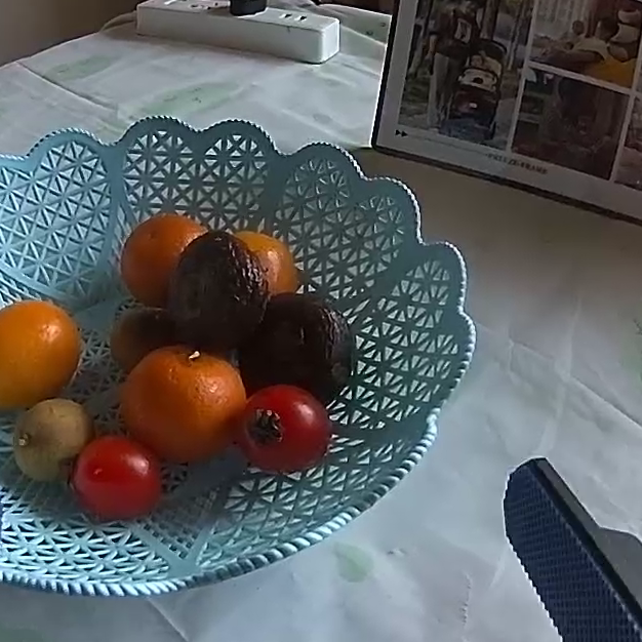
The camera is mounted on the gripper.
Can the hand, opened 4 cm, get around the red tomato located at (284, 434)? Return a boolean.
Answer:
True
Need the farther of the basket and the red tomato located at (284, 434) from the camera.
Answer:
basket
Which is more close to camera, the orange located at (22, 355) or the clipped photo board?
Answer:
orange
